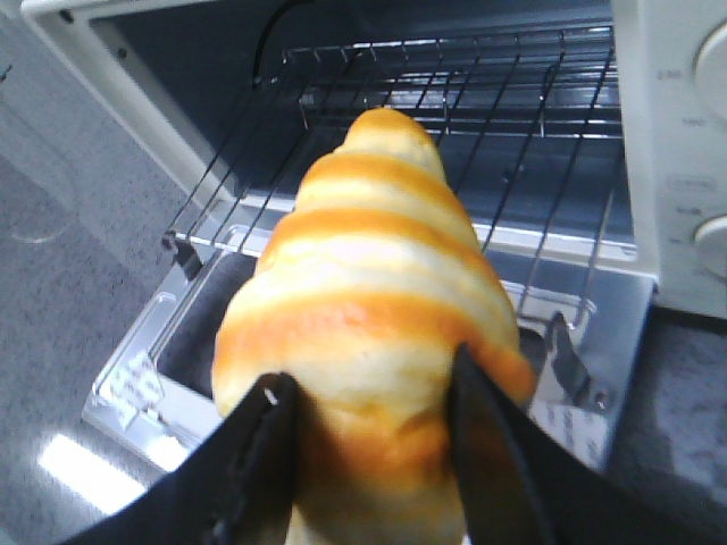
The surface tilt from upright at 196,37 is 7°.
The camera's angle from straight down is 43°.
